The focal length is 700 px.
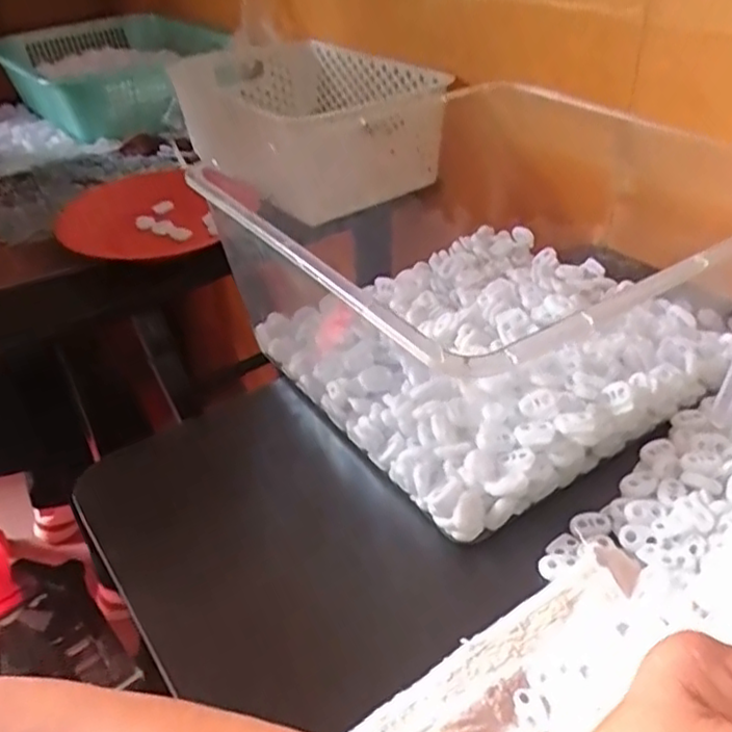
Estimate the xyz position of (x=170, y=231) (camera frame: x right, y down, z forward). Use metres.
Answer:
(-0.198, -0.136, 0.709)

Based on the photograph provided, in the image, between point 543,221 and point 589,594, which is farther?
point 543,221

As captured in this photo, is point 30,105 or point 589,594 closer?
point 589,594

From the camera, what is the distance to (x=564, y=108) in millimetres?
571

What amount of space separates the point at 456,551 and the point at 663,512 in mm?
114

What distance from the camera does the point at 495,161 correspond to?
0.598 m

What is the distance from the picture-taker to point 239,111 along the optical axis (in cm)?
95.5

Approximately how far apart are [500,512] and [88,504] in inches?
10.38

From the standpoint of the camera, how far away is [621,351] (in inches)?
17.71

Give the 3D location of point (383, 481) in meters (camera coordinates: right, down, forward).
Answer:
(0.011, 0.072, 0.435)

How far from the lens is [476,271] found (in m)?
0.583

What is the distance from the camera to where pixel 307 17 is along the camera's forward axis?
3.438 ft

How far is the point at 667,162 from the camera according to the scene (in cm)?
65.7

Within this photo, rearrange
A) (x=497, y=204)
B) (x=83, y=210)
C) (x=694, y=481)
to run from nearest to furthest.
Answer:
(x=694, y=481) → (x=497, y=204) → (x=83, y=210)

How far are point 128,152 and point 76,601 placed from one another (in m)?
0.567

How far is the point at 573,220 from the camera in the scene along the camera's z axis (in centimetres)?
69.2

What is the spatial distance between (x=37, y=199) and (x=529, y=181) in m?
0.562

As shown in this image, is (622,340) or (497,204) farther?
(497,204)

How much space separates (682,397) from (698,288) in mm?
138

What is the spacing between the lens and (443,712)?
302mm

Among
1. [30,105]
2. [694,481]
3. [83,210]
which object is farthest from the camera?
[30,105]

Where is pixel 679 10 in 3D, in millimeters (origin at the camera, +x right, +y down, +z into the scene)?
(252, -286, 565)

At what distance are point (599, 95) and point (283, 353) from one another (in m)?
0.366
